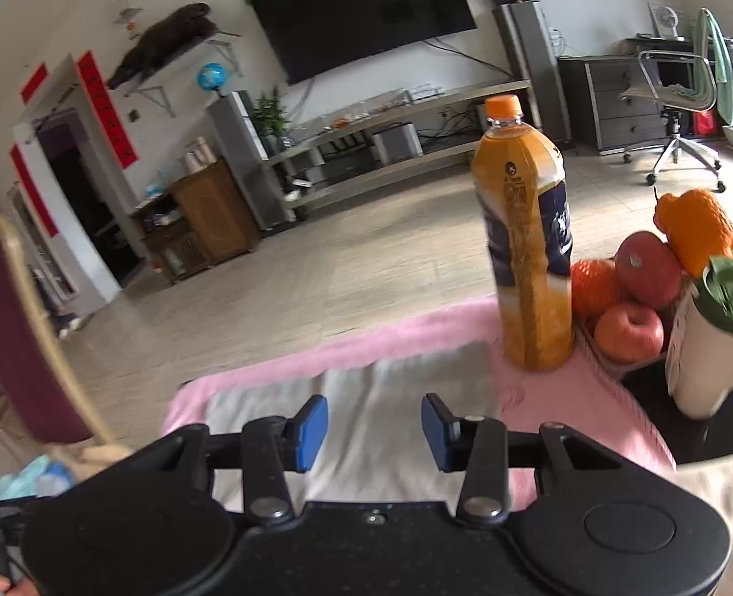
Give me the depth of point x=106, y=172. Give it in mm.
~2961 mm
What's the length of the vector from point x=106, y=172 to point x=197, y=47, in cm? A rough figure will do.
~224 cm
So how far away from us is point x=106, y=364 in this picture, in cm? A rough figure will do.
~188 cm
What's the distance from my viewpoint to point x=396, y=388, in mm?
~455 mm
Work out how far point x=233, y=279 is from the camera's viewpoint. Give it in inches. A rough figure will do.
~80 in
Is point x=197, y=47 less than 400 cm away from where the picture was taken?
yes
